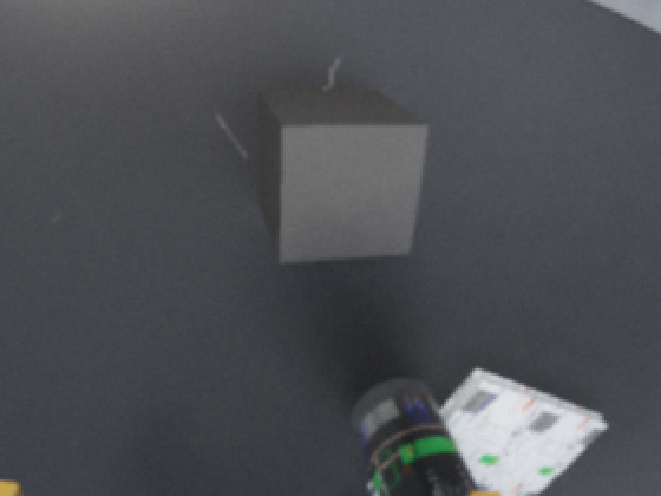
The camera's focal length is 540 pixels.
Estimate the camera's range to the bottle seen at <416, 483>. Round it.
From where the picture was taken, the bottle seen at <416, 483> is about 0.27 m away.

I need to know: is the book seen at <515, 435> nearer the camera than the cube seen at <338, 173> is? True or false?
false

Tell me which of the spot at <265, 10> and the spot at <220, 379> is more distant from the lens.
When the spot at <265, 10> and the spot at <220, 379> are compared by camera distance, the farther is the spot at <220, 379>.

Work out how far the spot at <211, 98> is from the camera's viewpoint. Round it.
The depth of the spot at <211, 98> is 0.22 m.

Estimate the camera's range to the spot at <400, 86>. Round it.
The range from the camera to the spot at <400, 86> is 0.24 m.

